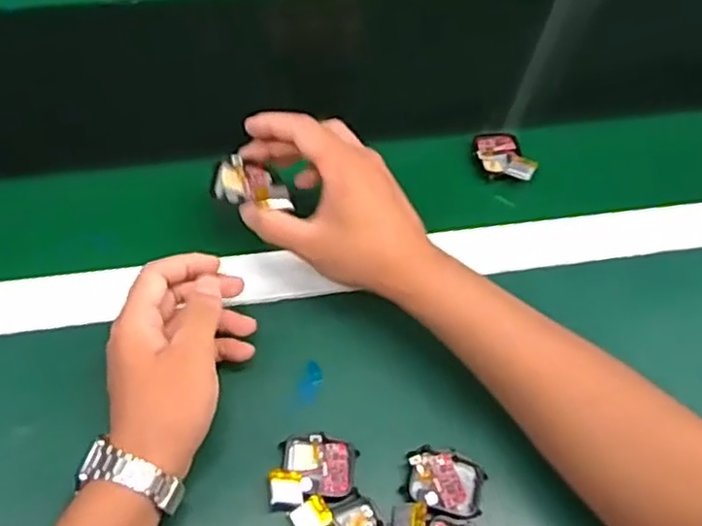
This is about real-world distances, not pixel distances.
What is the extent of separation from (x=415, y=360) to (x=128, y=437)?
0.19 m

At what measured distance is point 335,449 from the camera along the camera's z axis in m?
0.41

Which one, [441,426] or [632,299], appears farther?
[632,299]

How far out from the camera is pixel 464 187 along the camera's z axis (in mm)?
571

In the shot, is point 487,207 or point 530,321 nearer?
point 530,321

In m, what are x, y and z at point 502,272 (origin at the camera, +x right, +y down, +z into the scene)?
(0.113, 0.008, 0.520)

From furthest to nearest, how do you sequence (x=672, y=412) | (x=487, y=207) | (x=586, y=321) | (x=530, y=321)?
(x=487, y=207) → (x=586, y=321) → (x=530, y=321) → (x=672, y=412)

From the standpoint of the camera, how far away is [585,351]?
0.39 metres

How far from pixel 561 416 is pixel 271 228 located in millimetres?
203

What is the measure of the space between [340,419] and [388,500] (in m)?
0.06

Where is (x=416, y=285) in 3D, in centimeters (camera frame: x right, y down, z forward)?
(3.9, 1.4, 41.3)

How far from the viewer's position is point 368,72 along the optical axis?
3.139 feet

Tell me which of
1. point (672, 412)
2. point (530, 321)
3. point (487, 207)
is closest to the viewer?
point (672, 412)

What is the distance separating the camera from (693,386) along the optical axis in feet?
1.59

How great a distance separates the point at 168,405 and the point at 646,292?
35.3cm

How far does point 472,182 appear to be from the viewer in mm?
571

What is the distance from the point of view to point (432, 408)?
43.7 centimetres

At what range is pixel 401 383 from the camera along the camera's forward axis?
0.45m

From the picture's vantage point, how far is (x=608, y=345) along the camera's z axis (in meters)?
0.50

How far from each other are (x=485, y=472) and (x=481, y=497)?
0.02 metres

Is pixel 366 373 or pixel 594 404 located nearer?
pixel 594 404

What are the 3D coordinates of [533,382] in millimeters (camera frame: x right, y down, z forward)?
(102, 68, 388)

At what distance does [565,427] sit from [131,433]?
0.24 m
